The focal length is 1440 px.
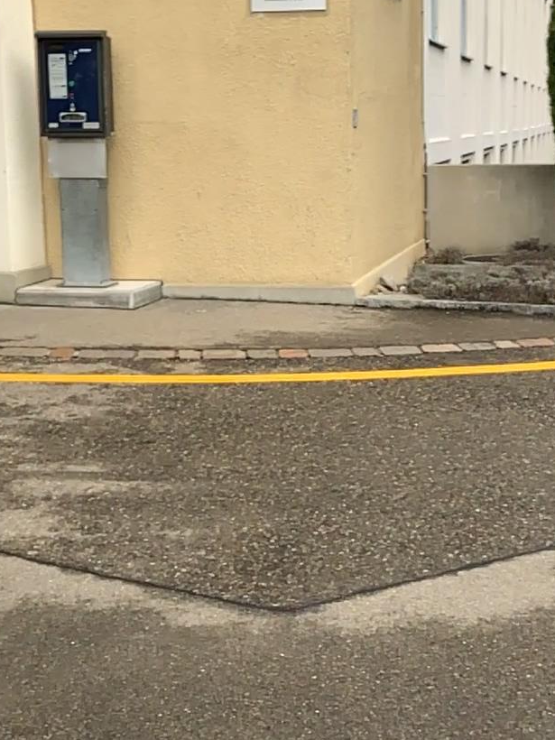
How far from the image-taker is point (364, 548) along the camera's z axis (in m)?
4.93

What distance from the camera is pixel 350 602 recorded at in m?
4.37

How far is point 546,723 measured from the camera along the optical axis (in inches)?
137

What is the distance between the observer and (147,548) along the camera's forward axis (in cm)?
488

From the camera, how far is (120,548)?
488 cm

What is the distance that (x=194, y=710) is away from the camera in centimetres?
356
